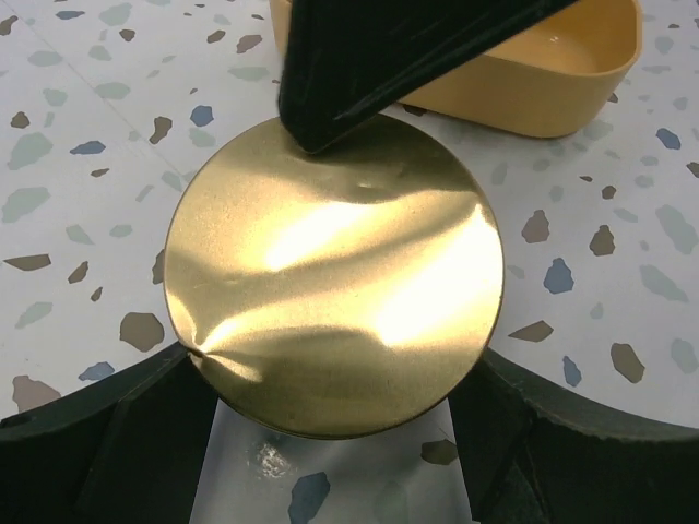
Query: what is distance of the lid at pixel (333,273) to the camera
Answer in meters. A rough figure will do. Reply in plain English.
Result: From the lens, the lid at pixel (333,273) is about 0.10 m away.
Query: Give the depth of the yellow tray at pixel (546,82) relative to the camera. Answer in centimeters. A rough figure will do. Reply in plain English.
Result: The depth of the yellow tray at pixel (546,82) is 19 cm.
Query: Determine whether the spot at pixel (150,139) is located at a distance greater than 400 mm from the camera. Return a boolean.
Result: False
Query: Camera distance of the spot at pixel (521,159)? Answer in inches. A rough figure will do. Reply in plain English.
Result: The depth of the spot at pixel (521,159) is 9 in.
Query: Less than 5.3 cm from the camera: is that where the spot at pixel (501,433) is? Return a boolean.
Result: False
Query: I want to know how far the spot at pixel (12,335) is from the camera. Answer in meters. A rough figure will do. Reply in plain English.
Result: The spot at pixel (12,335) appears at a camera distance of 0.16 m.
